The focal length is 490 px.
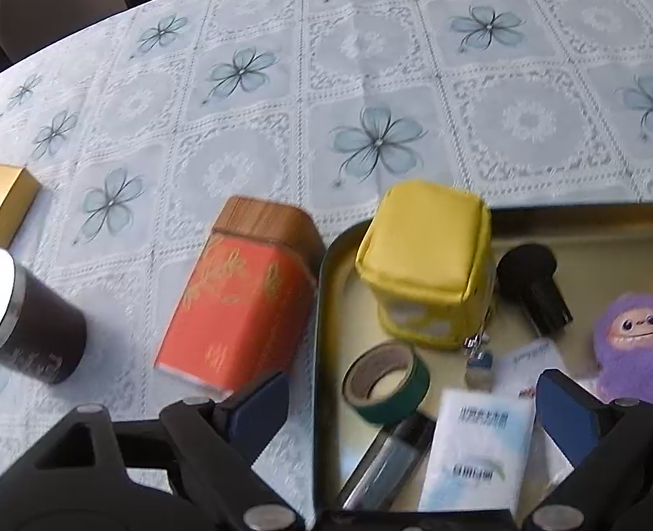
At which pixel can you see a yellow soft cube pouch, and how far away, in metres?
(427, 263), 0.241 metres

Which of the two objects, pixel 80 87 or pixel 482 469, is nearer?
pixel 482 469

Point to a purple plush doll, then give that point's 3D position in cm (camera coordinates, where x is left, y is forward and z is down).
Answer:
(645, 352), at (-16.5, 21.6, 4.7)

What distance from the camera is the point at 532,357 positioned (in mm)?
276

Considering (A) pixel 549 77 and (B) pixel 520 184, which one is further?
(A) pixel 549 77

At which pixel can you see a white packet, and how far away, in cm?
[480, 451], 23.4 cm

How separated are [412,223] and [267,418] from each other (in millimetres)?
153

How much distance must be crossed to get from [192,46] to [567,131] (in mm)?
416

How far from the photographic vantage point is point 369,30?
1.499 ft

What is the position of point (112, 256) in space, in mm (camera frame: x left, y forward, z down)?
(186, 396, -7)

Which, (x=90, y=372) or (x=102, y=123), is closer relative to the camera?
(x=90, y=372)

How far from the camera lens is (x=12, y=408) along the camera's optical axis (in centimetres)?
35.6

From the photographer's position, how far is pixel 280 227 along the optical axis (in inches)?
11.36

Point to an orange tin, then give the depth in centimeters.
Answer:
(239, 306), 27.1 centimeters

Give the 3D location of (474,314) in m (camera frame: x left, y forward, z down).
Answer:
(-0.078, 0.252, 0.026)

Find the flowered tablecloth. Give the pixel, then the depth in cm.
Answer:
[404, 55], 42.6 cm

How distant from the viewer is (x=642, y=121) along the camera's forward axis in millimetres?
334

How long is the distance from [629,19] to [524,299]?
1.174 feet

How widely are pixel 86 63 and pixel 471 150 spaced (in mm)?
528

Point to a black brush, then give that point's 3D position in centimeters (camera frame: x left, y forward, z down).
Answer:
(536, 286), at (-12.3, 27.1, 1.3)

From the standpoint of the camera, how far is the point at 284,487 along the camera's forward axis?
0.918 ft

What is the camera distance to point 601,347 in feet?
0.79

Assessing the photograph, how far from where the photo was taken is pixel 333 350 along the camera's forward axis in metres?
0.30
